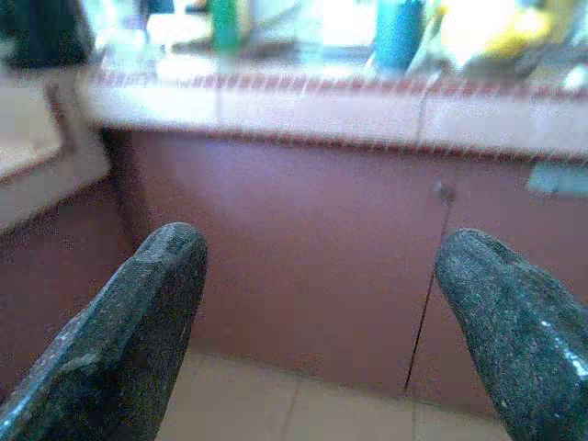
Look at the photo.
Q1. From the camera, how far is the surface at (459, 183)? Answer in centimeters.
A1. 56.6 centimeters

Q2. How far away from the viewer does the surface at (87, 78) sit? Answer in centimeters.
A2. 61.3 centimeters

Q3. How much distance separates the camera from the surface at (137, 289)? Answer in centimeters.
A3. 6.9 centimeters

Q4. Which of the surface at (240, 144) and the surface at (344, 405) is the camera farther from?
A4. the surface at (344, 405)

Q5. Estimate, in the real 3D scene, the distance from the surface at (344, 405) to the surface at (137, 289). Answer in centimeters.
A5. 95.4 centimeters

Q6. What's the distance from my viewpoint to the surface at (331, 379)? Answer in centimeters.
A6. 93.5 centimeters

